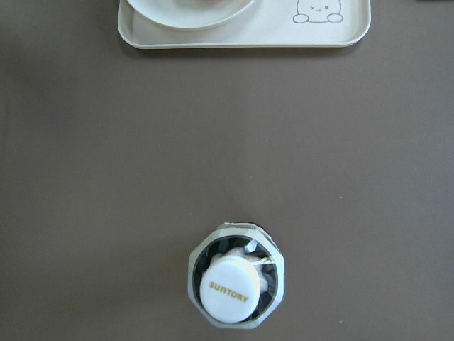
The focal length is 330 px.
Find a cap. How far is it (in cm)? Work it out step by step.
Position in the image: (230, 280)
Edges: (230, 256), (230, 322)
Apparent span = 322 - 256 = 66 px
Physical span: about 3.3 cm
Distance = focal length * physical span / apparent span = 330 * 3.3 / 66 = 16.5 cm
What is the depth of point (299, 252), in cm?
35.9
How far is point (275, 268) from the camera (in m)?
0.199
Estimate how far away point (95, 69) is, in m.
0.411
